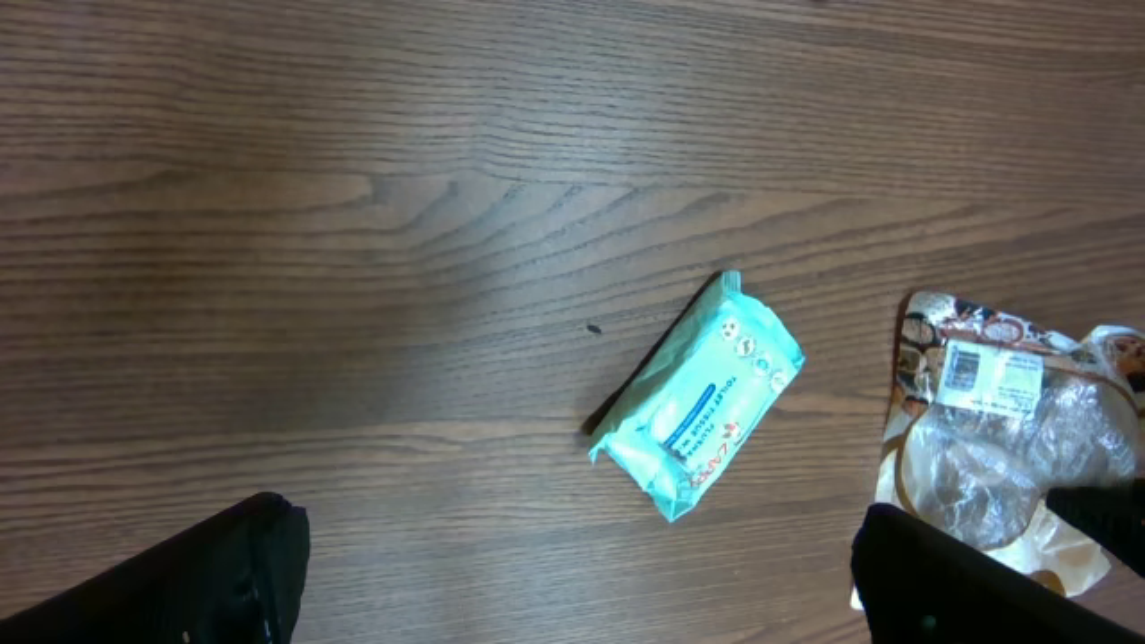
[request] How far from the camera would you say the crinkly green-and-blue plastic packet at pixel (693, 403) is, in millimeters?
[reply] From the lens, the crinkly green-and-blue plastic packet at pixel (693, 403) is about 310 millimetres away.
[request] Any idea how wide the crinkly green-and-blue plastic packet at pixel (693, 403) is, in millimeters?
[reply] The breadth of the crinkly green-and-blue plastic packet at pixel (693, 403) is about 69 millimetres.
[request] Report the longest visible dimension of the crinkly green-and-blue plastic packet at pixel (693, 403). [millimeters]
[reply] From one end to the other, the crinkly green-and-blue plastic packet at pixel (693, 403) is roughly 119 millimetres.
